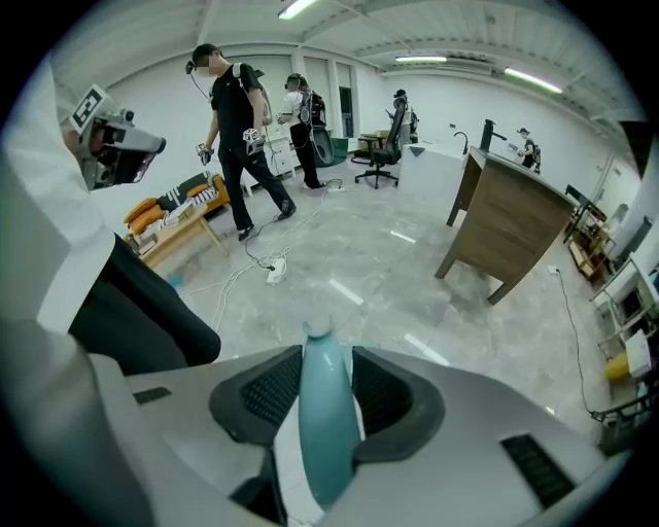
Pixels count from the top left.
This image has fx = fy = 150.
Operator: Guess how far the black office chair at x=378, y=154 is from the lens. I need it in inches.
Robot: approx. 64.6 in
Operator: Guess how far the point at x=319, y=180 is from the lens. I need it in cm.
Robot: approx. 231.7 cm
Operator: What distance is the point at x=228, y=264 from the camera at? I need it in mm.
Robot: approx. 1228 mm
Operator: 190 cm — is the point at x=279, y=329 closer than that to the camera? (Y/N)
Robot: Y
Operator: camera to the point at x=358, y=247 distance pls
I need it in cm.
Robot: approx. 116.7 cm
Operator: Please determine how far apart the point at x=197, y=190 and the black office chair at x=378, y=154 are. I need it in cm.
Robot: approx. 257.1 cm
